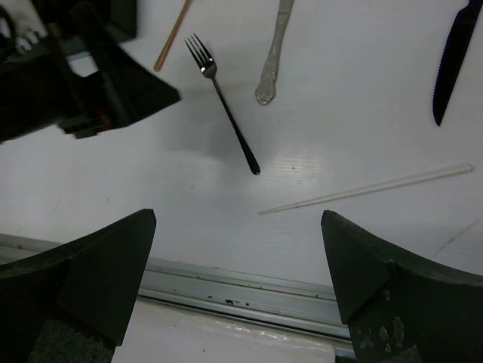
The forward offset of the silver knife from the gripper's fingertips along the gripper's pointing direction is 24.7 centimetres.
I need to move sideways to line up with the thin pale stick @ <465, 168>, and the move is 22.2 centimetres to the right.
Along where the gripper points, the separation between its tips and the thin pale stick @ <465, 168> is 11.8 centimetres.
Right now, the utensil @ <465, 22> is 32.4 centimetres from the gripper tips.
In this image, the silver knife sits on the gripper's right.
